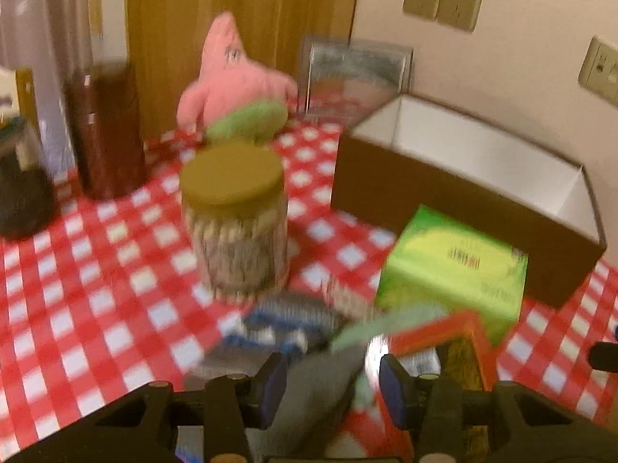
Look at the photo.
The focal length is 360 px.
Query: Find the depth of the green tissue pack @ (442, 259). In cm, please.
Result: 31.5
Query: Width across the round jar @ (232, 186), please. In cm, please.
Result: 9.0
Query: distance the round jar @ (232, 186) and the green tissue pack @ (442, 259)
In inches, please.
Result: 7.6
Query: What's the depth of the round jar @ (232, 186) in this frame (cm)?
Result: 27.2
